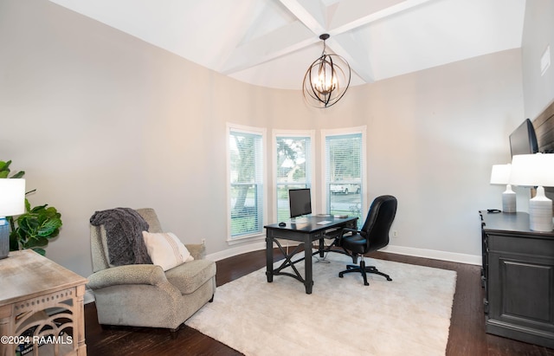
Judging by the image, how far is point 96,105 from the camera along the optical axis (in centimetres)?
302

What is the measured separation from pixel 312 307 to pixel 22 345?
7.17ft

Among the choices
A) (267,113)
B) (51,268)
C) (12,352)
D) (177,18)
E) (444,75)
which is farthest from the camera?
(267,113)

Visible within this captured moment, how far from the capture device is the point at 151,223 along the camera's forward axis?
299 cm

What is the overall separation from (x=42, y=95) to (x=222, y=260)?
3.10 meters

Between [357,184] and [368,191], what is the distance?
261 mm

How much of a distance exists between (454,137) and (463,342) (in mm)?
3070

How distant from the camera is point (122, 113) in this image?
3238 millimetres

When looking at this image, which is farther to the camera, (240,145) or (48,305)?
(240,145)

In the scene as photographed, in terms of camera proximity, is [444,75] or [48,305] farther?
[444,75]

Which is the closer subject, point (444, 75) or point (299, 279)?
point (299, 279)

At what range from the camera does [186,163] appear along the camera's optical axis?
3990 mm

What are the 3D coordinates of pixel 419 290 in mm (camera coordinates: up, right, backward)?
(-1279, 1618, -3082)

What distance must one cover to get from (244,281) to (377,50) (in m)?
4.00

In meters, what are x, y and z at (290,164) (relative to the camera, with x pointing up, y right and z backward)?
(0.27, 0.26, -5.34)

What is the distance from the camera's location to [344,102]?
509 centimetres

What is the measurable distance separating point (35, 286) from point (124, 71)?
2.67 metres

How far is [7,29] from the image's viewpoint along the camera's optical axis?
8.04 feet

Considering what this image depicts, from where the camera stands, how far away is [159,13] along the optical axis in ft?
10.8

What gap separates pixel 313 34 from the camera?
11.2 feet

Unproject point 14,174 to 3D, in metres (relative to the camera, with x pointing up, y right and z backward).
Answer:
(0.03, -2.38, -2.46)

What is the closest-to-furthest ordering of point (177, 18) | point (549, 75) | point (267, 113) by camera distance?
point (549, 75) < point (177, 18) < point (267, 113)

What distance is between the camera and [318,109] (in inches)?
208
